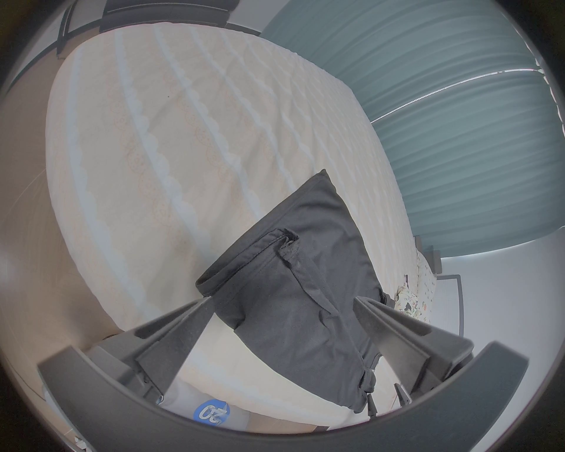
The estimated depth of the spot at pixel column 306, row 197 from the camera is 23 centimeters.
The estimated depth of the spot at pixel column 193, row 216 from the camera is 13 centimeters.
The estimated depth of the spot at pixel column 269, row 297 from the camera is 16 centimeters.
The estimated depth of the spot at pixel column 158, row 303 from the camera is 10 centimeters.
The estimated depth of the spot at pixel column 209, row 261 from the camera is 14 centimeters.
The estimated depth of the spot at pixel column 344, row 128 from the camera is 44 centimeters.
